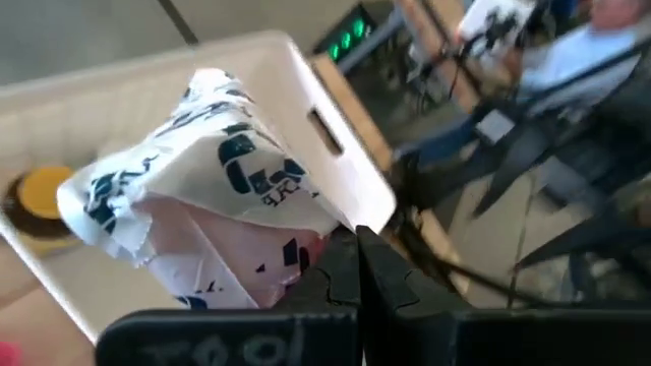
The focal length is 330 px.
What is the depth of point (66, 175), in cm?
30.0
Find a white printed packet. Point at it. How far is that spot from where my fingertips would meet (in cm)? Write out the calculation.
Where the fingertips would meet: at (358, 243), depth: about 11.0 cm
White printed packet: at (197, 204), depth: about 9.1 cm
Ahead = object depth - fingertip depth = 9.1 - 11.0 = -1.9 cm
Right of the fingertips: about -4.6 cm
Down from the fingertips: about -1.4 cm
Straight-line distance = sqrt(ahead^2 + right^2 + down^2) = sqrt((-1.9)^2 + (-4.6)^2 + (-1.4)^2) = 5.2 cm
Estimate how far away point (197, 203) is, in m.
0.091
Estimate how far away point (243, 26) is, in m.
2.013
